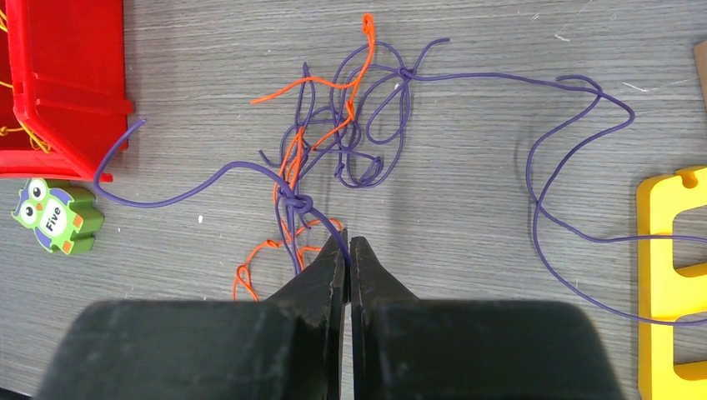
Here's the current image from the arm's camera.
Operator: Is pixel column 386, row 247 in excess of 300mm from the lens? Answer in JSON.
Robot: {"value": false}
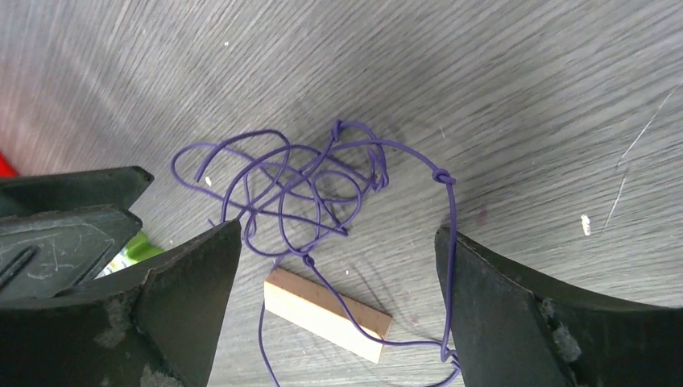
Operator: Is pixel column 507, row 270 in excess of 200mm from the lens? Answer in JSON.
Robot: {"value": false}
